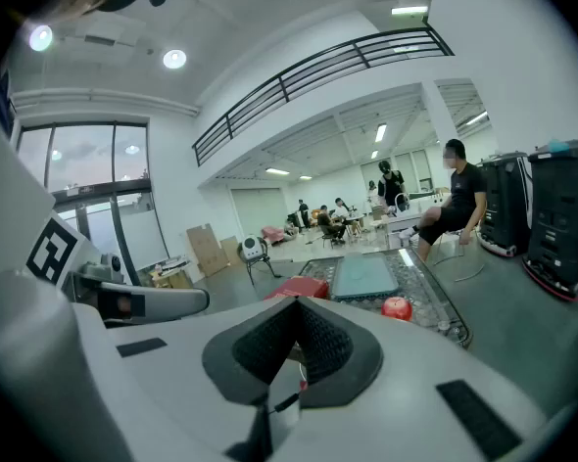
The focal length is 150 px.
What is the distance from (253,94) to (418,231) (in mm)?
3716

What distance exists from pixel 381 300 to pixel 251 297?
1.95m

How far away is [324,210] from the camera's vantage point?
381.0 centimetres

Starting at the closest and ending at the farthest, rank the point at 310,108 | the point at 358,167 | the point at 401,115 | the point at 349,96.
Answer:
the point at 349,96 < the point at 310,108 < the point at 401,115 < the point at 358,167

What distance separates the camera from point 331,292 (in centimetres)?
56.2

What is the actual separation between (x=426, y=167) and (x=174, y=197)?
29.515 ft

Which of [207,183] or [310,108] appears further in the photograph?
[207,183]

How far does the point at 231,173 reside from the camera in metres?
4.16

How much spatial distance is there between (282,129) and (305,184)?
4.35 m

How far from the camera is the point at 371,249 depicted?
2896mm

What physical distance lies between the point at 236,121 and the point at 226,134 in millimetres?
419

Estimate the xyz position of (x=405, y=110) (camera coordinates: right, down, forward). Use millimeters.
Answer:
(2586, -2703, 2176)

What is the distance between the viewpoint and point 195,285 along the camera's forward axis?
2954 mm

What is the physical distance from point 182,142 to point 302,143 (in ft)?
11.20

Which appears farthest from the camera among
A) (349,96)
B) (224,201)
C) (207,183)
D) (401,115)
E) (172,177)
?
(224,201)

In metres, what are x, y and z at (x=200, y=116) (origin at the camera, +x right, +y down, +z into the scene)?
(-2.694, -3.361, 3.384)

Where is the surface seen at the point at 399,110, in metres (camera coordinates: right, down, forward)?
(2.426, -2.673, 2.207)

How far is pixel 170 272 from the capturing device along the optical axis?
143.9 cm

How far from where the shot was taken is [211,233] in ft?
11.96

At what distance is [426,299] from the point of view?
13.22 inches

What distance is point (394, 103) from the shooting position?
195.8 centimetres

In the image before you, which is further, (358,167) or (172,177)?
(358,167)

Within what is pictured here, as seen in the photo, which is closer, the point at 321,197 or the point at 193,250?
the point at 193,250
